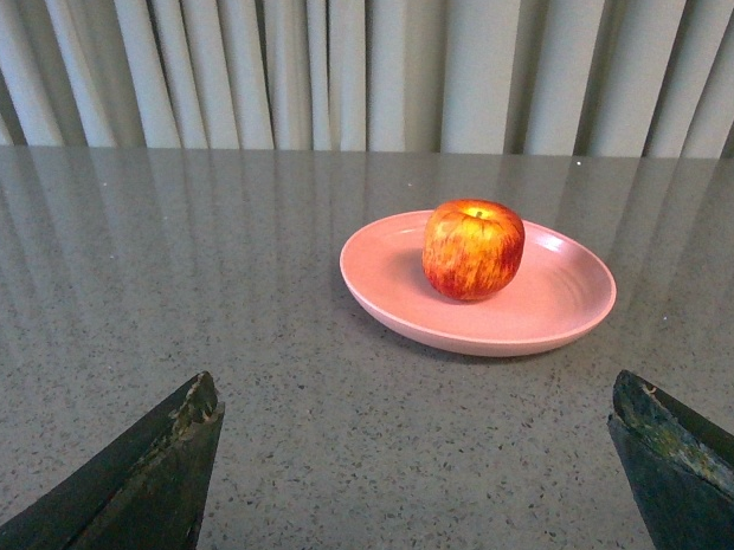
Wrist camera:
- Tell me how far it is between the point at (368, 529) and the point at (630, 389).
(a) 14.2 centimetres (b) 30.8 centimetres (c) 66.6 centimetres (d) 6.6 centimetres
- a
- How far from the camera would you say the point at (667, 181) is?
(a) 13.3 centimetres (b) 62.6 centimetres (c) 22.3 centimetres (d) 37.4 centimetres
- b
- depth from camera for the point at (234, 169)
(a) 63.5 centimetres (b) 23.4 centimetres (c) 38.5 centimetres (d) 104.6 centimetres
- a
- Can you tell me which is farther away, the point at (368, 529) or the point at (51, 418)?
(a) the point at (51, 418) (b) the point at (368, 529)
- a
- In the actual world, the point at (49, 379) is how far from the point at (667, 181)?
(a) 70.8 centimetres (b) 34.3 centimetres
- a
- Along the viewing direction, how far away is the point at (184, 376)?
(a) 59.5 centimetres (b) 27.4 centimetres
- b
- Tell me the distance between the point at (51, 418) and the point at (234, 169).
(a) 44.7 centimetres (b) 22.1 centimetres
- a
